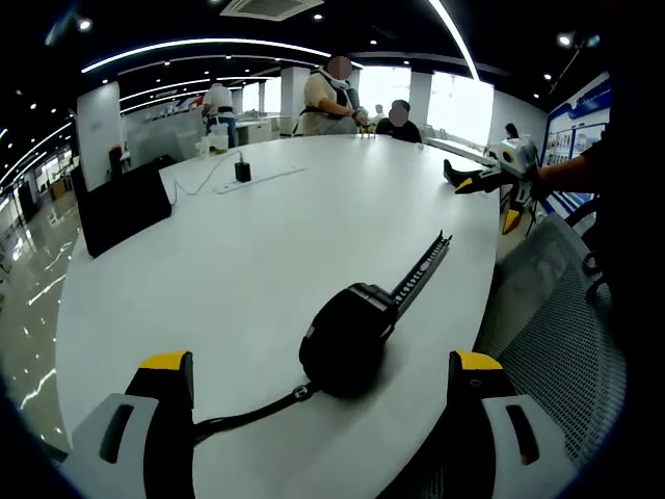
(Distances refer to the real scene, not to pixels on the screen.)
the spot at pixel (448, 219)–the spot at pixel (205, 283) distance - 20.0 inches
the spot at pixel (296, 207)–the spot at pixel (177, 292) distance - 11.5 inches
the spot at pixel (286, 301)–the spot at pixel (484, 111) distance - 208.0 inches
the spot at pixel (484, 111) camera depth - 118.0 inches
